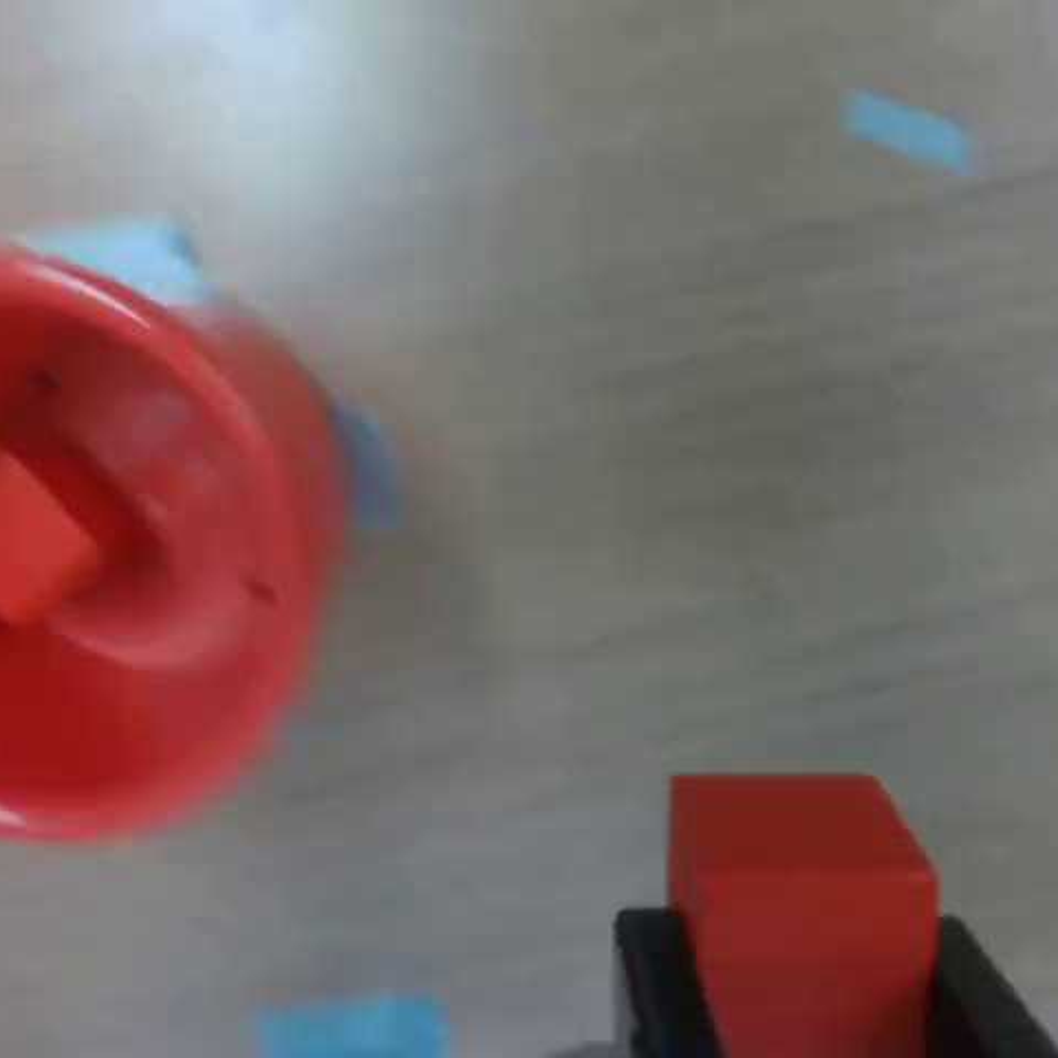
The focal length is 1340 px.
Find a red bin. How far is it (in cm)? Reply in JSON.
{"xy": [82, 479], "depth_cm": 27.1}
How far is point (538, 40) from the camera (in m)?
0.263
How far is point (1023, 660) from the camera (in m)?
0.282
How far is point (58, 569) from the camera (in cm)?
26.0
